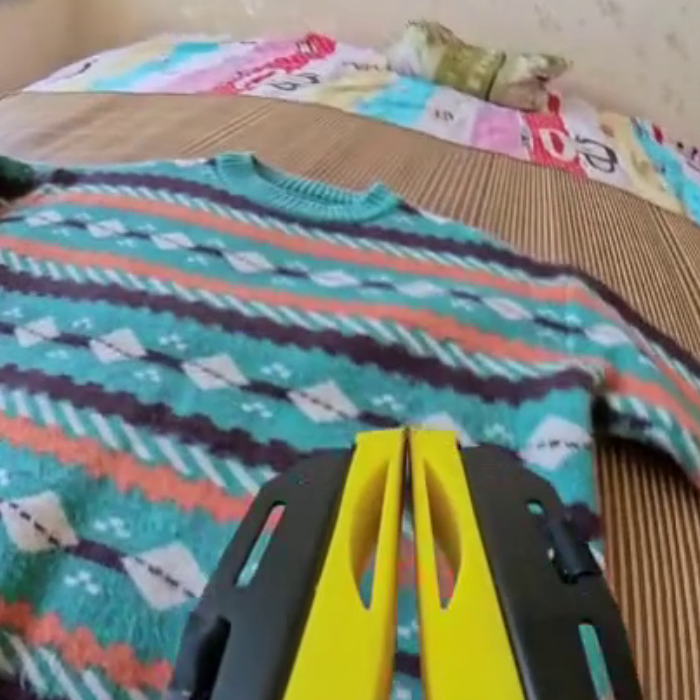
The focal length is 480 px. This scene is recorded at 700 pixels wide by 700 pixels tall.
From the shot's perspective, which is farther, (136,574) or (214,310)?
(214,310)

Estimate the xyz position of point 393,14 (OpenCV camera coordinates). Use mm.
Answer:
(115, -1129, 1458)

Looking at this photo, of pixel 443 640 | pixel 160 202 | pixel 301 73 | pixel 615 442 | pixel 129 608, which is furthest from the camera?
pixel 301 73

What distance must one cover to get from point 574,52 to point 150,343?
64.97 inches

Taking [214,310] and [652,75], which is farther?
[652,75]

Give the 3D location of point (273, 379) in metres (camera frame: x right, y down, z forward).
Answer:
(-0.054, 0.020, 0.342)

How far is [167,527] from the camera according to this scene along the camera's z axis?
0.246 meters

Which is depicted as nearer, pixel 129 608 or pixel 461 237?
pixel 129 608

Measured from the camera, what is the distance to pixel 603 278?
576 millimetres

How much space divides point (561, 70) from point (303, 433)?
150.3 cm

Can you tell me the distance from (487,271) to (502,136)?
0.687m

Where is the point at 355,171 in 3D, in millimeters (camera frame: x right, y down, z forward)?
(4, -266, 712)

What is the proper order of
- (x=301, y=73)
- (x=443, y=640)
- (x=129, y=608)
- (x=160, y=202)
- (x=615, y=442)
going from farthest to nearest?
(x=301, y=73) > (x=160, y=202) > (x=615, y=442) > (x=129, y=608) > (x=443, y=640)

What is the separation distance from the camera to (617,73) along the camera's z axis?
1349 millimetres

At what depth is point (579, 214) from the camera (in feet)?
2.403

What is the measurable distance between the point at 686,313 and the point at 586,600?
2.094 feet

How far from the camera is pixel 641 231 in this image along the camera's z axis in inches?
28.65

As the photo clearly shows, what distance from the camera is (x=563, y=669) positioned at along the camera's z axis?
0.056m

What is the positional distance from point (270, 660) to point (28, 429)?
0.291 m

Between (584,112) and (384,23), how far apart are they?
0.708 metres

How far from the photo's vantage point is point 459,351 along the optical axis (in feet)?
1.257

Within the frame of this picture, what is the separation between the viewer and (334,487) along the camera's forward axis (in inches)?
3.80

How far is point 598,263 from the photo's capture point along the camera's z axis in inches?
24.01
